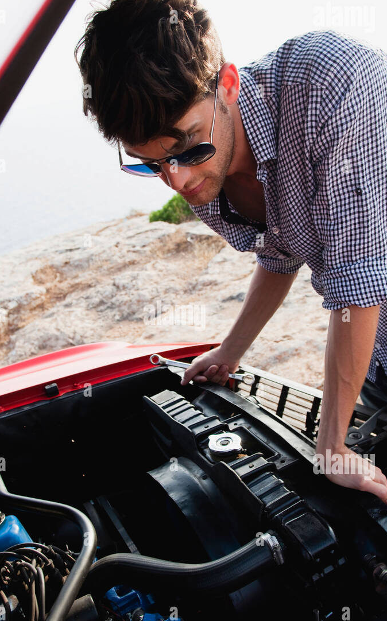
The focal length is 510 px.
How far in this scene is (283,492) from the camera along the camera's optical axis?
3.87ft

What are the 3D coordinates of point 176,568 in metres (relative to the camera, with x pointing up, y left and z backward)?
(-0.56, 0.04, -1.08)

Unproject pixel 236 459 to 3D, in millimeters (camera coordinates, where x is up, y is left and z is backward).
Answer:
(-390, -113, -1326)

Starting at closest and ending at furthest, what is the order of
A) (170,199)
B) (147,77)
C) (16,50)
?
1. (147,77)
2. (16,50)
3. (170,199)

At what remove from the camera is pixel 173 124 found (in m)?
1.21

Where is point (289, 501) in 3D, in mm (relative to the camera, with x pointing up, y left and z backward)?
(-437, -219, -1159)

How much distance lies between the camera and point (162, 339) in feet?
15.4

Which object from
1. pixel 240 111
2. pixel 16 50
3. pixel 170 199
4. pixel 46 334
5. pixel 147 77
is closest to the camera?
pixel 147 77

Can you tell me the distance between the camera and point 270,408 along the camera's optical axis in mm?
2045

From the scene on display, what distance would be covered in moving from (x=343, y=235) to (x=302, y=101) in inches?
13.4

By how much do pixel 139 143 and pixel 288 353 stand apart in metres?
2.90

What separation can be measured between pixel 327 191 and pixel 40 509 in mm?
1066

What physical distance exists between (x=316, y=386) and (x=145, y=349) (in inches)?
69.2

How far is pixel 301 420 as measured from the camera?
1.88 m

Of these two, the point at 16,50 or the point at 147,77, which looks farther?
the point at 16,50

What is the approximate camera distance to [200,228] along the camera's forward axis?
680cm

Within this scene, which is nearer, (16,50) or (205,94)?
(205,94)

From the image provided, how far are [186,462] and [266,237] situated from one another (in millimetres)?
738

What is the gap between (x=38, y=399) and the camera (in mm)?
1693

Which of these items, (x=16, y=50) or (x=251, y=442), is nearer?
(x=251, y=442)

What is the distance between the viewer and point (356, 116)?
118cm

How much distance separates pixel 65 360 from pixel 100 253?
451 cm

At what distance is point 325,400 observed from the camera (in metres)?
1.32
